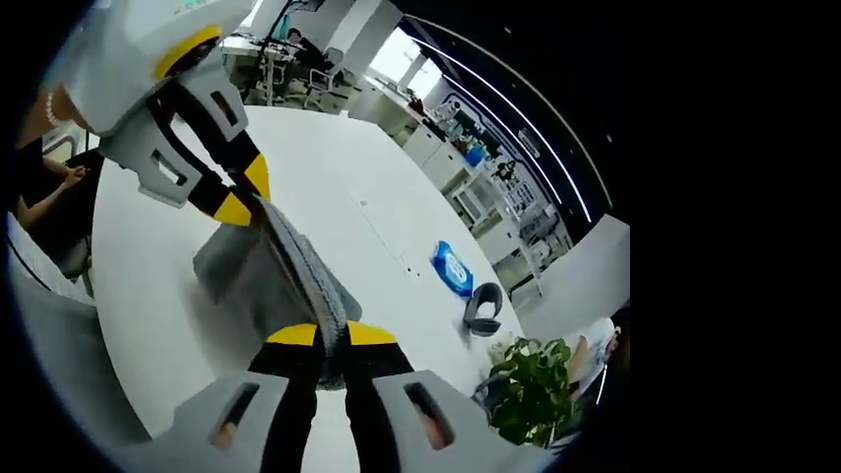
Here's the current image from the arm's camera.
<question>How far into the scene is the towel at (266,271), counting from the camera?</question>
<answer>about 15.3 centimetres</answer>
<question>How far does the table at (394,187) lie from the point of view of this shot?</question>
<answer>about 65.7 centimetres</answer>
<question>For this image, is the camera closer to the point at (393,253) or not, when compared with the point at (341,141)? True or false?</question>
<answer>true</answer>
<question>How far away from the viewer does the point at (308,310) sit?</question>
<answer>about 11.6 centimetres</answer>
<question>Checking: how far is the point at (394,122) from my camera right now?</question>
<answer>about 328.9 centimetres</answer>
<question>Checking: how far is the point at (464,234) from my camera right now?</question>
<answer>about 75.8 centimetres</answer>
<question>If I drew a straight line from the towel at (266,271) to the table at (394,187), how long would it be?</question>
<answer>about 59.9 centimetres</answer>
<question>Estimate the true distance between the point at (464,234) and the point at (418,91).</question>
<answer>about 645.2 centimetres</answer>
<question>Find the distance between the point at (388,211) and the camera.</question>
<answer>about 55.6 centimetres</answer>
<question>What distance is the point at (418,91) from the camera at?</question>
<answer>about 494.2 centimetres</answer>
